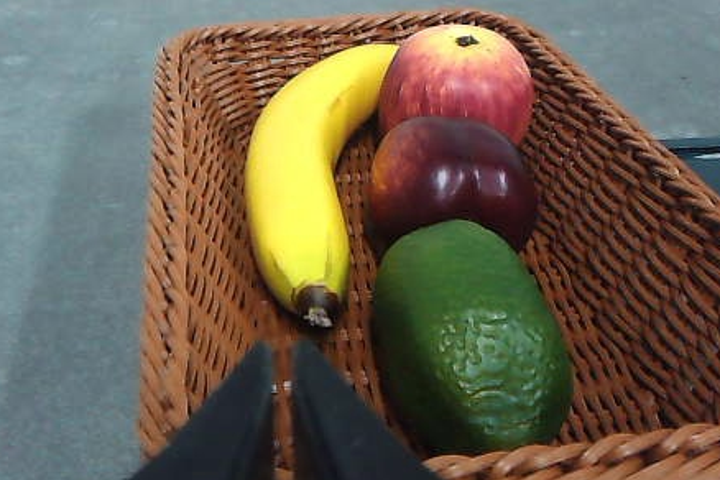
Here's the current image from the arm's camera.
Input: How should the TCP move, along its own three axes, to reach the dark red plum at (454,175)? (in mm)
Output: Right by 62 mm / down by 22 mm / forward by 153 mm
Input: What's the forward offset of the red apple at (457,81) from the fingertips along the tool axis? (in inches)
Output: 8.3 in
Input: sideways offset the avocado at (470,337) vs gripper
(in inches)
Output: Right by 2.0 in
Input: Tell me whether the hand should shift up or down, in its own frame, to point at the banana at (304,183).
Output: Down
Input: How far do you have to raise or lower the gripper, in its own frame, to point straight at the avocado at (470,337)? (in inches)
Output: Down by 1.7 in
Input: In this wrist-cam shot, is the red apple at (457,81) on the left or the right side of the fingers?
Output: Right
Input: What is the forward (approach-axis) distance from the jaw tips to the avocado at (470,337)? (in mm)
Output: 76 mm
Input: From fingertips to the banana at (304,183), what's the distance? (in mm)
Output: 172 mm
